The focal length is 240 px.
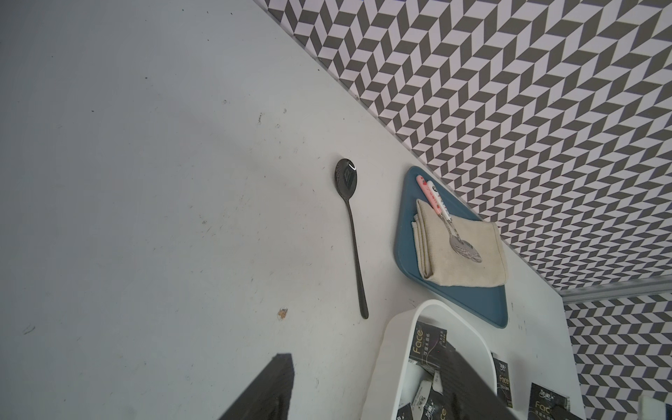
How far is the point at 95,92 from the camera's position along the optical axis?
8.78 inches

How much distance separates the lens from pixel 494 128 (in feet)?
1.451

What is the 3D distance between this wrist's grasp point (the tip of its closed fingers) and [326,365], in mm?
197

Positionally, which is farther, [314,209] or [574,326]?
[574,326]

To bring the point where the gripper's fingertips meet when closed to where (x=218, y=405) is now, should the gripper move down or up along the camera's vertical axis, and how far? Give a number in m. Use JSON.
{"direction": "down", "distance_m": 0.096}

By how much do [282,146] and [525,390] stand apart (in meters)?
0.617

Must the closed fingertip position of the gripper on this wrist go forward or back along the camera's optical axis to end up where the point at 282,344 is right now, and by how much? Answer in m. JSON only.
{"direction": "forward", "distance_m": 0.148}

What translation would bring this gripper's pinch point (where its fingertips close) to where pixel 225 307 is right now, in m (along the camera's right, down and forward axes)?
(-0.121, 0.028, 0.130)

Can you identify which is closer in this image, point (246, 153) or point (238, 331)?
point (238, 331)

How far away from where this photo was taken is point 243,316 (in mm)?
231

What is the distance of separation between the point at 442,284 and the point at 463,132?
0.916 feet

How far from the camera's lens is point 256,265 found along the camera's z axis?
0.253 metres

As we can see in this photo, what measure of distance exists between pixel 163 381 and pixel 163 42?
33.5cm

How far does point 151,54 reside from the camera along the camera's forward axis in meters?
0.264

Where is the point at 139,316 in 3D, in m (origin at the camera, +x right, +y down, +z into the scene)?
(-0.171, 0.073, 0.189)

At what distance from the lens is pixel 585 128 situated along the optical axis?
408 millimetres

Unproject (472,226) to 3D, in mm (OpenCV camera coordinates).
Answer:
(261, 13, 508)

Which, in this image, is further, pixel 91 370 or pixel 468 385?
pixel 91 370

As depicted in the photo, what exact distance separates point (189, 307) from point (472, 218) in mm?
546

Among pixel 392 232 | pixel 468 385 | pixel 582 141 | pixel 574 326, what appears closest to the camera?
pixel 468 385

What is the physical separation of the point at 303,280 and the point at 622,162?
603mm

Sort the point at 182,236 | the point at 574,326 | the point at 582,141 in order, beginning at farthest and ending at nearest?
the point at 574,326
the point at 582,141
the point at 182,236

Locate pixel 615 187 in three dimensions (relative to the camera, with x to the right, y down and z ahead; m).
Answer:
(0.531, -0.063, 0.471)

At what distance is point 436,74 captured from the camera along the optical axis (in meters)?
0.399

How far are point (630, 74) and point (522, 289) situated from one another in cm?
45.9

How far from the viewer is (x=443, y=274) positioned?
0.393m

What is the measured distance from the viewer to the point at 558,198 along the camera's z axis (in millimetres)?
520
